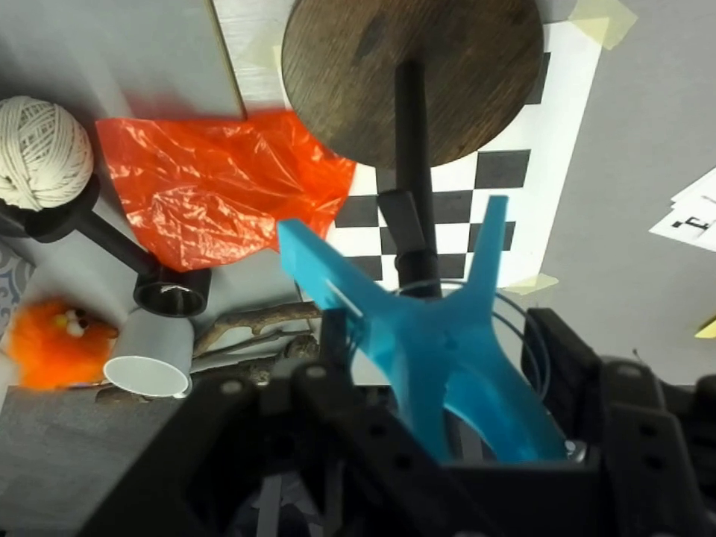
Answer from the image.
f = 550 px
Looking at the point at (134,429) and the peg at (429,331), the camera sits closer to the peg at (429,331).
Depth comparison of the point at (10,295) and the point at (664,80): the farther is the point at (10,295).
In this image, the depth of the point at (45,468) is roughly 339 centimetres.
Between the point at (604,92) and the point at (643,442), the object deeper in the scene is the point at (604,92).
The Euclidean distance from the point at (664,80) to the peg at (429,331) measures 33 centimetres.
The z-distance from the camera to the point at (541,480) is 9 centimetres.
